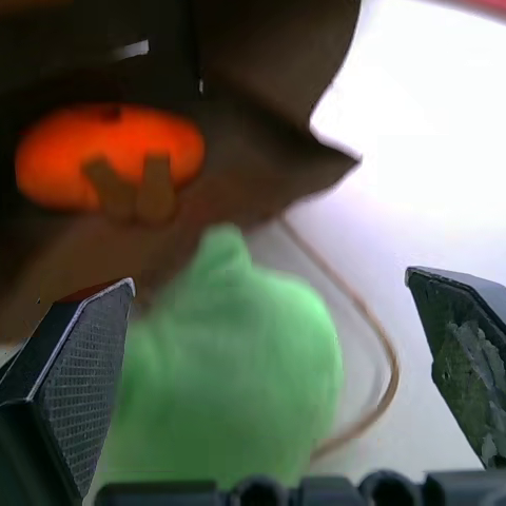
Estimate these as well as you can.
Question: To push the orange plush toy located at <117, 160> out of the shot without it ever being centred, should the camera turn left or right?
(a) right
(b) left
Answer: a

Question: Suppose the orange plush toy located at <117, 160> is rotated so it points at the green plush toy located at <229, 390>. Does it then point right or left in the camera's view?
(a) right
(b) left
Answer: a

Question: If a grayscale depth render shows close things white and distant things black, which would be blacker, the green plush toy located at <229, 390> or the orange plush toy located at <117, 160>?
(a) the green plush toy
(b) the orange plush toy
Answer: b

